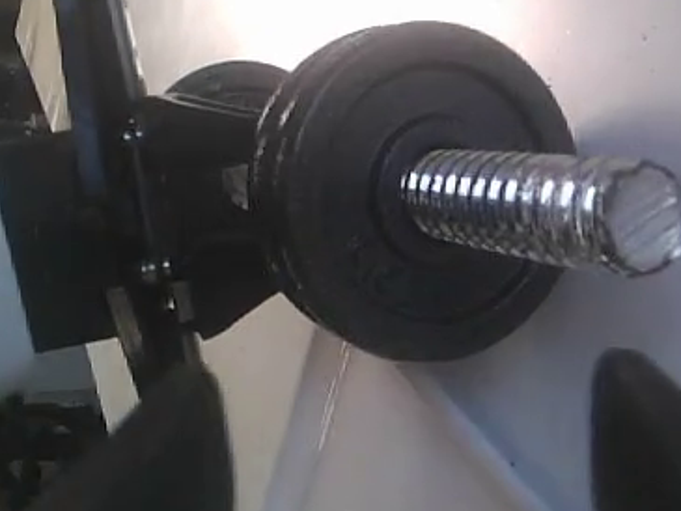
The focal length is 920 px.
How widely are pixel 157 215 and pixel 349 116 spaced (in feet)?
0.195

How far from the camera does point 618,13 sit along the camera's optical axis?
0.240 metres

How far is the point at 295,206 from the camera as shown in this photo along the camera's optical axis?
193 millimetres

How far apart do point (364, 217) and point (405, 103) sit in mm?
26

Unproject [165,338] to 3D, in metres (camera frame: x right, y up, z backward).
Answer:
(-0.044, -0.021, -0.233)

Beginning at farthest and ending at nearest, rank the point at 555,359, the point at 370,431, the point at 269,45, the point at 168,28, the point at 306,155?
the point at 168,28 → the point at 269,45 → the point at 370,431 → the point at 555,359 → the point at 306,155

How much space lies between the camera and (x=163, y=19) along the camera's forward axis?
2.279 ft

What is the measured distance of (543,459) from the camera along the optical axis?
243 millimetres

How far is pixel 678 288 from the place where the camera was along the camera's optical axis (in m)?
0.209

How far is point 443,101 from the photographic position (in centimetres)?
20.1

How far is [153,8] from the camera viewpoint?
2.379ft

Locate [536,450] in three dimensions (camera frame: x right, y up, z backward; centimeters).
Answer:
(5.2, -5.2, -24.6)

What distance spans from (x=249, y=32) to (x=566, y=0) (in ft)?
0.931

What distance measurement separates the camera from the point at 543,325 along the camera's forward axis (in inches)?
9.88

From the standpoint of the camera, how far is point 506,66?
20.6 centimetres

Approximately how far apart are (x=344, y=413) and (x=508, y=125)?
0.535 ft

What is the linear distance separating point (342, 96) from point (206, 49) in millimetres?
410

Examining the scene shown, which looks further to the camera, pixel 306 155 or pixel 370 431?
pixel 370 431

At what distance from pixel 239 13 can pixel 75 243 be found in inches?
13.15

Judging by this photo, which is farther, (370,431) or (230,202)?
(370,431)

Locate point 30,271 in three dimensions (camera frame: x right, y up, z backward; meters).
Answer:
(-0.074, -0.004, -0.225)

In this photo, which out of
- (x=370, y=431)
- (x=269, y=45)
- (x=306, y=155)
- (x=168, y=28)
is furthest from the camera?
(x=168, y=28)
